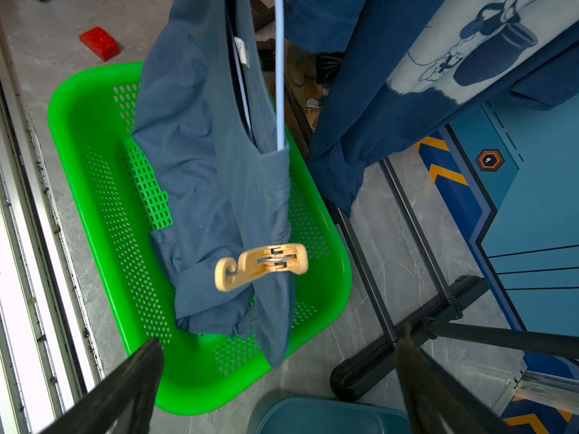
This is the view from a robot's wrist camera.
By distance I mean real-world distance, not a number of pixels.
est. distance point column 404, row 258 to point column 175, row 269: 42.5 centimeters
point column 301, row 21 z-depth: 16.9 centimeters
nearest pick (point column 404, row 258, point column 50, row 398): point column 50, row 398
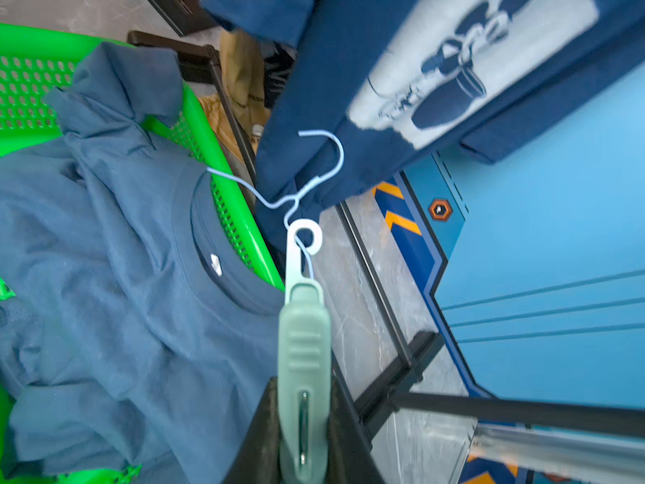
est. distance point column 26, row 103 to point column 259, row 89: 24.9 centimeters
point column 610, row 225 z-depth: 42.2 centimeters
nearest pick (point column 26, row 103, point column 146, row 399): point column 146, row 399
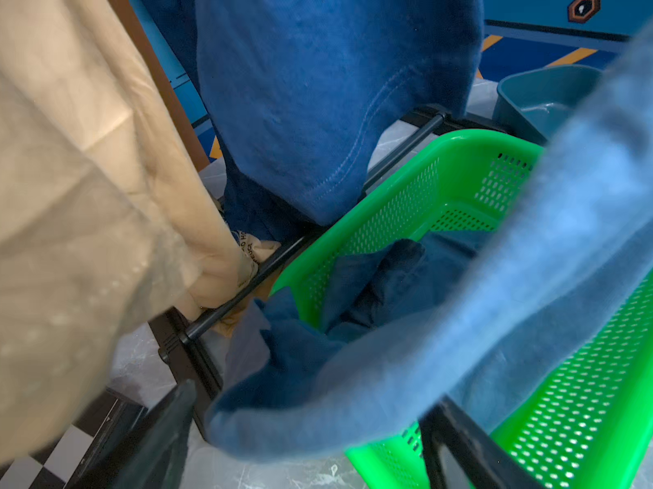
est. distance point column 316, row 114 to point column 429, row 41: 5.8 centimeters
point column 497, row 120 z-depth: 49.5 centimeters
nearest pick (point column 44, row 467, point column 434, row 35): point column 434, row 35
